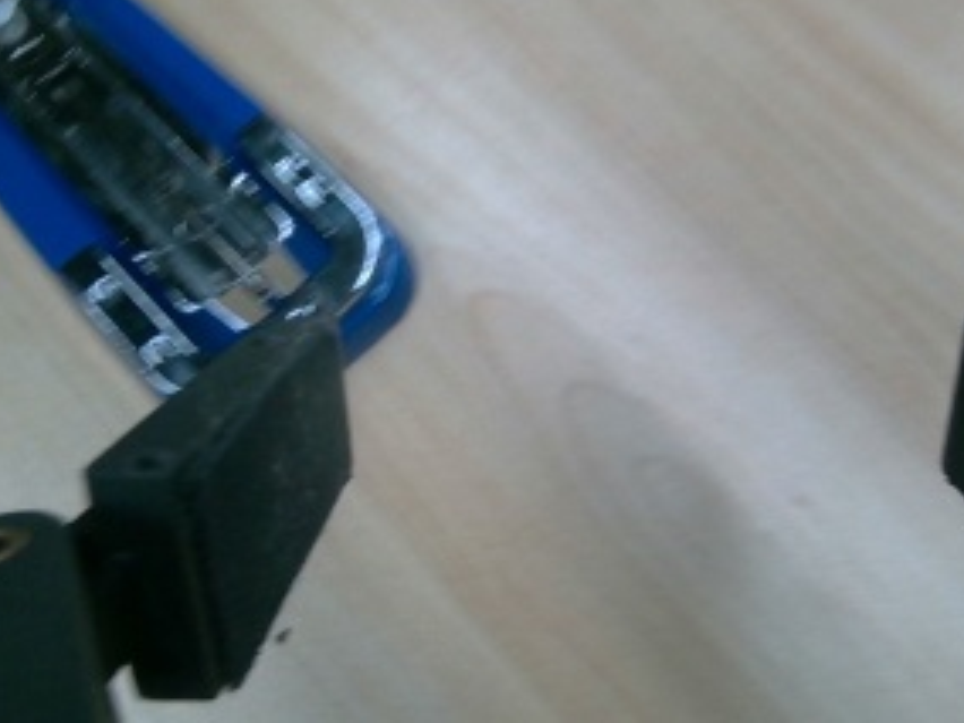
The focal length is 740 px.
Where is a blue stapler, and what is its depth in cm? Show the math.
Location: (201, 229)
Edges: (18, 223), (199, 54)
Span in pixels = sqrt((199 - 18)^2 + (223 - 54)^2) = 248 px
Physical span ≈ 5.3 cm
Depth = focal length * physical span / span in pixels = 740 * 5.3 / 248 = 15.8 cm
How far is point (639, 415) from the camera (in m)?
0.16
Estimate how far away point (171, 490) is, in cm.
6.1
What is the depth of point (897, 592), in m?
0.15
